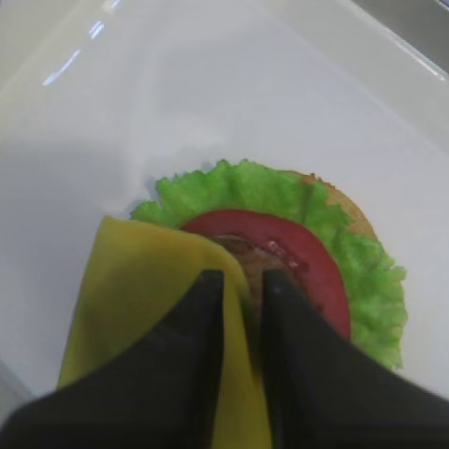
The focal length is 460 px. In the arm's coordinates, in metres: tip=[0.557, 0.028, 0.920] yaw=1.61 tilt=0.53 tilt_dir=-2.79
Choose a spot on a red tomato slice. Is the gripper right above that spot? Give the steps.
Red tomato slice: pixel (311, 256)
Where the gripper would land: (273, 289)
Offset right in the picture ≈ 0.018 m
Offset up in the picture ≈ 0.013 m
Picture right, in the arm's axes = (cos(yaw), sin(yaw)) = (cos(1.61), sin(1.61)) = (-0.039, 0.999)
Picture up, in the arm's axes = (-sin(yaw), cos(yaw)) = (-0.999, -0.039)
Move = offset right * picture right + offset up * picture up = 0.018 * (-0.039, 0.999) + 0.013 * (-0.999, -0.039) = (-0.014, 0.017) m
New position = tip + move = (0.557, 0.028) + (-0.014, 0.017) = (0.543, 0.045) m
Distance to move = sqrt((-0.014)^2 + 0.017^2) = 0.022 m
Lined up (within 0.02 m)? 0.022 >= 0.02, so no
